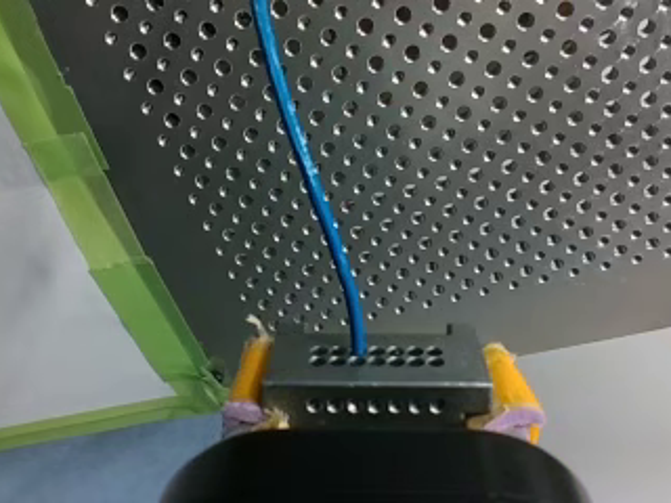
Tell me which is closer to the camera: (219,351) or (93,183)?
(93,183)

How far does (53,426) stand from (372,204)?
1.126 ft

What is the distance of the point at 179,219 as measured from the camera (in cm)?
40.5

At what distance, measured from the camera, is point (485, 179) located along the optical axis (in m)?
0.378

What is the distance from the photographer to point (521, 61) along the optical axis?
0.338m

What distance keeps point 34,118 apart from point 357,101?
0.602 feet

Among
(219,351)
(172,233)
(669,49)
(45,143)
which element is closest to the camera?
(669,49)

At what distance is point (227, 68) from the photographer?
352 mm

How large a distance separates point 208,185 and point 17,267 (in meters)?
0.152

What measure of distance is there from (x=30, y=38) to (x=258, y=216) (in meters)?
0.154

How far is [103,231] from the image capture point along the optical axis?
41.3 cm

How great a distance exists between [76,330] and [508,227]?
313 mm

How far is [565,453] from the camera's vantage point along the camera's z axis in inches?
20.82

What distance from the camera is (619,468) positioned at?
1.777 ft

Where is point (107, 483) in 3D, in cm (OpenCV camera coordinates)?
(-20.8, 21.3, 58.8)

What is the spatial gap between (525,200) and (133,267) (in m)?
0.258

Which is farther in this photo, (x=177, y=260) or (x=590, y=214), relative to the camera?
(x=177, y=260)

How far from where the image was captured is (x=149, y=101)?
362 mm

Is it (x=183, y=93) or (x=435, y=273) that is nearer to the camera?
(x=183, y=93)

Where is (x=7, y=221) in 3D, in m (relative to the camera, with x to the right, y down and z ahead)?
(-0.208, -0.019, 0.416)

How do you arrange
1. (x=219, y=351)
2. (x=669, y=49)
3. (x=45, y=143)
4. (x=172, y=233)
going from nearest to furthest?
(x=669, y=49)
(x=45, y=143)
(x=172, y=233)
(x=219, y=351)

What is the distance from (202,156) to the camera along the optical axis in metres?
0.379

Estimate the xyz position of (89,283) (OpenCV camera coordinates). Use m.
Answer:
(-0.167, 0.022, 0.440)
